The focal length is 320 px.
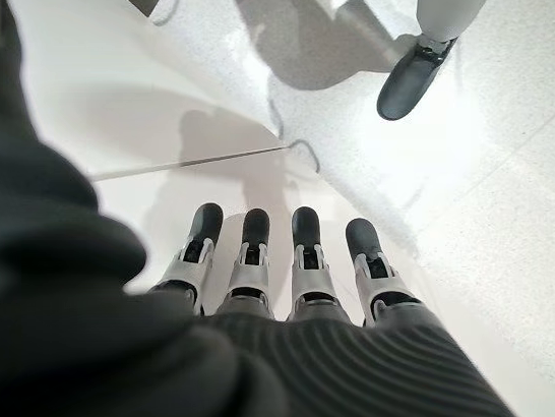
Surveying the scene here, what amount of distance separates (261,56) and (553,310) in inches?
26.15

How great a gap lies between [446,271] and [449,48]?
1.202 feet

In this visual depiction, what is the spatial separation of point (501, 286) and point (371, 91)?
1.318 ft

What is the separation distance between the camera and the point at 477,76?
546 millimetres

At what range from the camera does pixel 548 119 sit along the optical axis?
1.777 ft

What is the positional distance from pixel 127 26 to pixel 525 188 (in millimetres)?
637

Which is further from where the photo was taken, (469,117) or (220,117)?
(469,117)

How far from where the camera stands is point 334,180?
24.05 inches

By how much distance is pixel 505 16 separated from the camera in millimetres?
526

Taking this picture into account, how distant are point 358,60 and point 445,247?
363mm

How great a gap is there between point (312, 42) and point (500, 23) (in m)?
0.290

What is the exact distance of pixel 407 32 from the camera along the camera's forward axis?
55.3 centimetres

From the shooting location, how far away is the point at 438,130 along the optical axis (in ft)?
1.868

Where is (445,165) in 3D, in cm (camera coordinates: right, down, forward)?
(28.8, -7.6, 57.5)

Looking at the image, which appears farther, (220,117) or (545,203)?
(545,203)

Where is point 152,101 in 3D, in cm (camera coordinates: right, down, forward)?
(-9.3, -8.0, 23.2)

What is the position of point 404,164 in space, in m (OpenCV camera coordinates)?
(0.224, -0.080, 0.586)

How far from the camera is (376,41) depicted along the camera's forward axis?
0.561 m

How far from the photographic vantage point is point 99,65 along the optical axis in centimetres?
20.7

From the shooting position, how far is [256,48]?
59.8 cm

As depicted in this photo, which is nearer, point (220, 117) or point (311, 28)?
point (220, 117)
